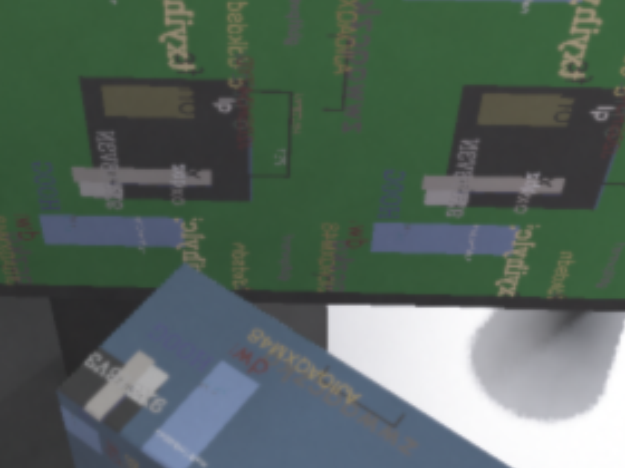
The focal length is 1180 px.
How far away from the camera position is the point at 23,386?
2.032ft

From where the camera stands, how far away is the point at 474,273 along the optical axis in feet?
1.731

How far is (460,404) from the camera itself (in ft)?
2.086

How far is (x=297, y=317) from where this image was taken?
0.654 m

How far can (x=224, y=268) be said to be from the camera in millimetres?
525

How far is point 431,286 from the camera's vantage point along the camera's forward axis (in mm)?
535

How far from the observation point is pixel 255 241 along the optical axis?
1.673 ft

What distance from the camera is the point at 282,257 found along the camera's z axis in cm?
51.9

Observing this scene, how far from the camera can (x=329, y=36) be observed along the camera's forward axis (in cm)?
41.8
